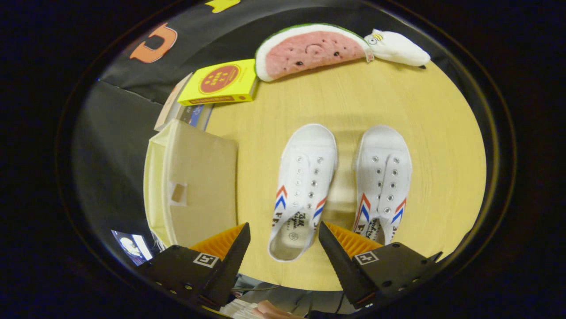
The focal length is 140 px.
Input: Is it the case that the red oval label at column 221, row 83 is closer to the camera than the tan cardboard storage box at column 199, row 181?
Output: No
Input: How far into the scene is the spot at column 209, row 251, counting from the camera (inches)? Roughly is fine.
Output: 3
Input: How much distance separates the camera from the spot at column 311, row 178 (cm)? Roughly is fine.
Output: 19
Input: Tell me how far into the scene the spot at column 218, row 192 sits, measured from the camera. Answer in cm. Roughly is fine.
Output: 25
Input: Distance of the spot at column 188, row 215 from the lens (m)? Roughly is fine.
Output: 0.17
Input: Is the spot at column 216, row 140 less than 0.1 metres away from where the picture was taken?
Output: No
